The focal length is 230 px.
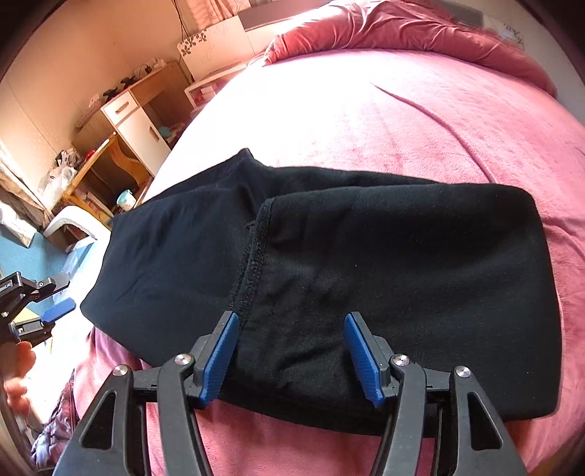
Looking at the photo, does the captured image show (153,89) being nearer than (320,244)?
No

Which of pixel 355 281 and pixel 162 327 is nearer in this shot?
pixel 355 281

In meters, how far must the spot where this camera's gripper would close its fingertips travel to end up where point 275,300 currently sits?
0.025

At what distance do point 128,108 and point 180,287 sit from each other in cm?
151.7

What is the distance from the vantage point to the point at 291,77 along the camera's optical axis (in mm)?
482

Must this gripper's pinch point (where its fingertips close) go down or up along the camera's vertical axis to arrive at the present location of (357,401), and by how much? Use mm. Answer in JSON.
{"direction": "down", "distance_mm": 44}

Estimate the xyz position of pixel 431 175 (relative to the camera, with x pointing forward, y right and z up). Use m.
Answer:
(0.189, 0.146, 0.082)

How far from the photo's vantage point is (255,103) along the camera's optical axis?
1.368ft

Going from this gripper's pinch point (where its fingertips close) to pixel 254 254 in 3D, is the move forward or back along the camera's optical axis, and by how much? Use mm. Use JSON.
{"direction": "forward", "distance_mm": 38}

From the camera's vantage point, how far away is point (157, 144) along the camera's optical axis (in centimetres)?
122.0

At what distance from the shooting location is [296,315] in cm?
14.3

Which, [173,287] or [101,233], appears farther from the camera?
[101,233]

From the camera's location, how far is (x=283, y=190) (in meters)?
0.189

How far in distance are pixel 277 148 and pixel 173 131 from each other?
1781mm

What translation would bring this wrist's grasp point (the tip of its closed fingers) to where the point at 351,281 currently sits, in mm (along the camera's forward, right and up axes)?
(11, 38, 20)

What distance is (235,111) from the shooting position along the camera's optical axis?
42.9 centimetres

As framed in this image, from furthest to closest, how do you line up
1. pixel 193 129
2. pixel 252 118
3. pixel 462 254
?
pixel 193 129
pixel 252 118
pixel 462 254

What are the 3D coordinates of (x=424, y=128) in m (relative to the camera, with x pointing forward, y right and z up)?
(0.230, 0.182, 0.173)

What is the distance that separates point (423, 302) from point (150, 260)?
273mm

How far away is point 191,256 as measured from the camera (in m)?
0.207

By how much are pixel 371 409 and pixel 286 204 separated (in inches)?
5.80

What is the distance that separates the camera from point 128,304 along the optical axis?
8.13 inches

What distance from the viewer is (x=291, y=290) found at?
150 mm

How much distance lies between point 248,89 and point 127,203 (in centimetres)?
92.7

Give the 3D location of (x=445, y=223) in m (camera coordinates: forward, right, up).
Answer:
(0.118, 0.099, 0.020)

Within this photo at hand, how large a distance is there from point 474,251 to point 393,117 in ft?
0.807

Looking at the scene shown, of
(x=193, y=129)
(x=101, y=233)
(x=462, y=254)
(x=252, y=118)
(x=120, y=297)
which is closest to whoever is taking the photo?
(x=462, y=254)
